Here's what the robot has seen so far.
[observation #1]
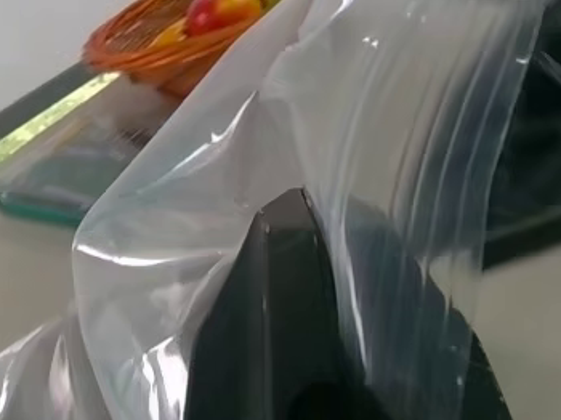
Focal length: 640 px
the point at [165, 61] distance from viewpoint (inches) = 18
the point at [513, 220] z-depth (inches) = 3
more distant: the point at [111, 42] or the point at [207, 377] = point at [111, 42]
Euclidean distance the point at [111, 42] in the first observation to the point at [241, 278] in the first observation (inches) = 20
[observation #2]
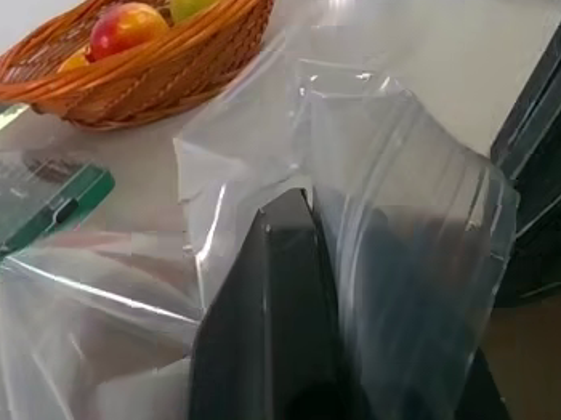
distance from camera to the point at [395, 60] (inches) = 15
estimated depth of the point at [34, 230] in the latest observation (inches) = 14
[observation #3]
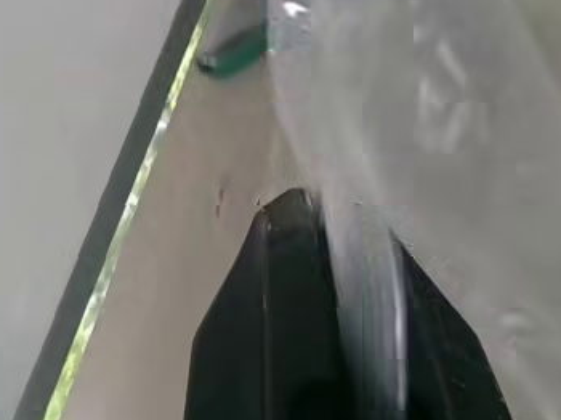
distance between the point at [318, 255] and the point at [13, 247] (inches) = 26
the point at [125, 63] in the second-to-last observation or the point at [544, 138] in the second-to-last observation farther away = point at [125, 63] in the second-to-last observation
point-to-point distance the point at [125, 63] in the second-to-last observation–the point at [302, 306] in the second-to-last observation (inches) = 14
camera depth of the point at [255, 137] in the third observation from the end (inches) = 5
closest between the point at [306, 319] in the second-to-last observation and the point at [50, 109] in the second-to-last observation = point at [306, 319] in the second-to-last observation
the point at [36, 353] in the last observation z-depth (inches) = 28
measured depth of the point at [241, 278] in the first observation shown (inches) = 3
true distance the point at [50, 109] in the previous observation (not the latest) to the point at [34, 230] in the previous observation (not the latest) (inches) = 5
